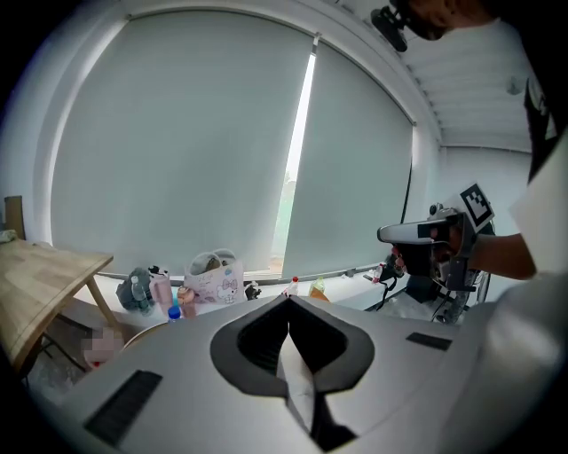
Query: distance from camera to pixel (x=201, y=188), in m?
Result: About 0.641m.
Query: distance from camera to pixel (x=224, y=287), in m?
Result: About 0.683m.
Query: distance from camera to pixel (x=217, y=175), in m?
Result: About 0.660m.
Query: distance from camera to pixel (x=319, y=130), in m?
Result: About 0.748m.
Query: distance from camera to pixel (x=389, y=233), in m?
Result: About 0.177m.
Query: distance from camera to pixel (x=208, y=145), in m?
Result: About 0.592m.
